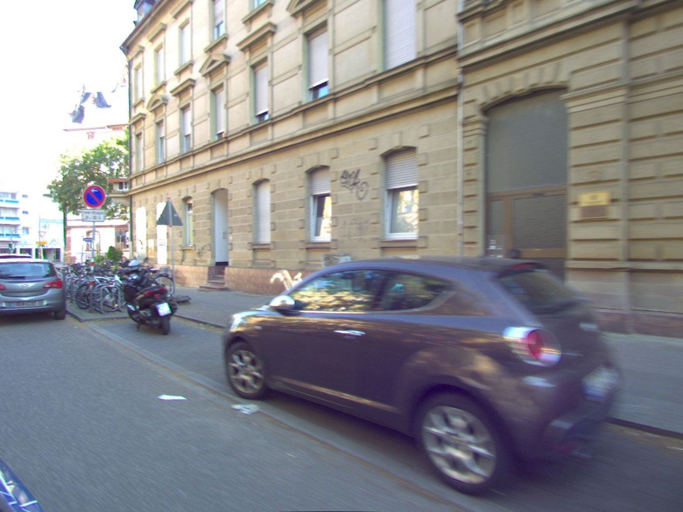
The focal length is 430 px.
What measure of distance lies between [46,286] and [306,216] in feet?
21.7

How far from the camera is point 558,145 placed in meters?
7.36

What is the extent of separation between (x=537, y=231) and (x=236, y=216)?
34.1 feet

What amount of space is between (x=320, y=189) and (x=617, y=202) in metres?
7.32

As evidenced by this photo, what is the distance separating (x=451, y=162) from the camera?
878 cm

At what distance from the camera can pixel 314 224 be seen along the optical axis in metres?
12.4

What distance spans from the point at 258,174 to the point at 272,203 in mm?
1222

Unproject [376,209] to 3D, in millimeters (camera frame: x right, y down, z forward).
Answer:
(842, -1091, 10259)

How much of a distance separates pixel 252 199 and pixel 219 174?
2.47 metres

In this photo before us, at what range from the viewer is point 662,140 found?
6245mm

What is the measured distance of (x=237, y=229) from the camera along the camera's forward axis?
1488 cm

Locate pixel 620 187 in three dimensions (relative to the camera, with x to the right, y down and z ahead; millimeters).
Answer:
(4180, -1008, 6487)

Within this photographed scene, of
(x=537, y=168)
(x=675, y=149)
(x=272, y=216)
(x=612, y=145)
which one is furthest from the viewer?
(x=272, y=216)

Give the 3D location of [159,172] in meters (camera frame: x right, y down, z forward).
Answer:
(-8.70, -3.89, 20.08)

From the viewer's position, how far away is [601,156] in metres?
6.66

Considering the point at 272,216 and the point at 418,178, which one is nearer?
the point at 418,178

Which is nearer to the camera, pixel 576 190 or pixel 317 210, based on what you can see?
pixel 576 190

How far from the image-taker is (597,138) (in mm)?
6732

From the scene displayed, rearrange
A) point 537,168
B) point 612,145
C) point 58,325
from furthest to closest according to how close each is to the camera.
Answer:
point 58,325 → point 537,168 → point 612,145

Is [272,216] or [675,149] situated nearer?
[675,149]

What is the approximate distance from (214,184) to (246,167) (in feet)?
7.54

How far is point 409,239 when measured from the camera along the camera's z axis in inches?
390

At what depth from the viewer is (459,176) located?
8619mm
